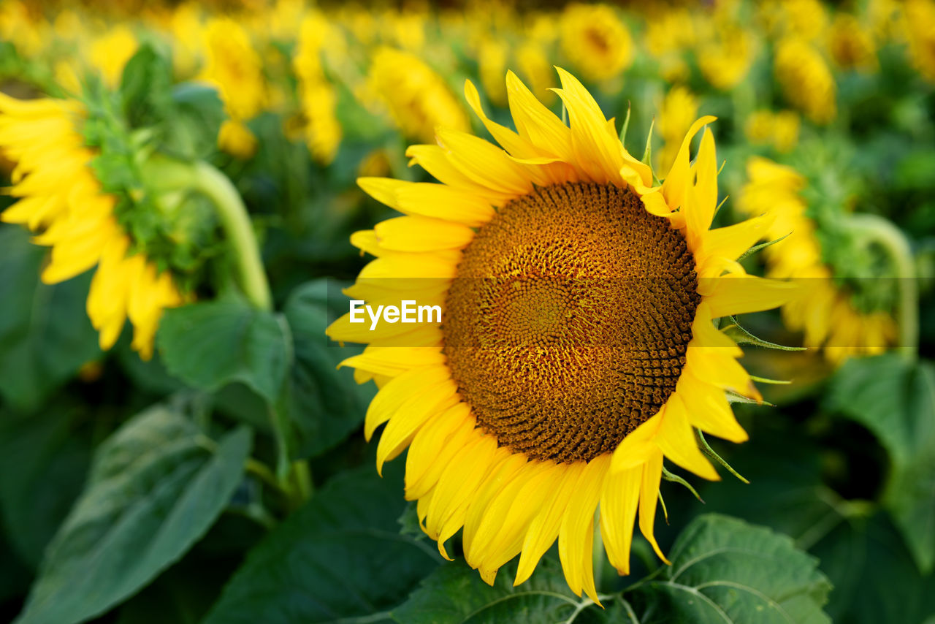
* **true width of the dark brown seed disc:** 0.128 m
